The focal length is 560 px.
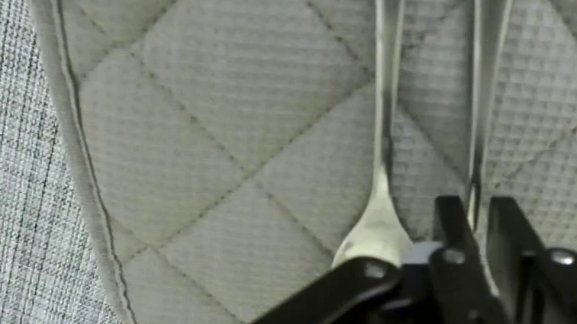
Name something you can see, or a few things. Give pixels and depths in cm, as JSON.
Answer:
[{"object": "silvery spoon", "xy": [382, 91], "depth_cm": 15.9}, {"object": "gray quilted mat", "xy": [244, 122], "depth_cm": 17.7}]

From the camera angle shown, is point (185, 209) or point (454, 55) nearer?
point (454, 55)

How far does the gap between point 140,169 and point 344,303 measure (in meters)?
0.107

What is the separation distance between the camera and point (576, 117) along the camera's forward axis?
157 millimetres

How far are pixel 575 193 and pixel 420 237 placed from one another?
5.2 centimetres

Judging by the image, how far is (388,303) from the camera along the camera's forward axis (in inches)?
4.53

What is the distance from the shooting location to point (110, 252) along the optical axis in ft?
0.709

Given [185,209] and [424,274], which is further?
[185,209]

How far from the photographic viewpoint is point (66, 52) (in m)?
0.180

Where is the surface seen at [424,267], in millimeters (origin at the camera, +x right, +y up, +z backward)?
(32, -25, -130)

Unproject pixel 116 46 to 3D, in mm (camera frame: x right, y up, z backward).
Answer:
(-50, 34, -176)

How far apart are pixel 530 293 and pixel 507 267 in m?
0.015

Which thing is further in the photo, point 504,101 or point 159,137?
point 159,137

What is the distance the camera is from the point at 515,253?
13.3 cm

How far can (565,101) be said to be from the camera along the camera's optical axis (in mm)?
155

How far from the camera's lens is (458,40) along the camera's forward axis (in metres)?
0.153

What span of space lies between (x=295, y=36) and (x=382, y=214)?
2.41 inches

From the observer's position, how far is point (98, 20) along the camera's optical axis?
0.173m
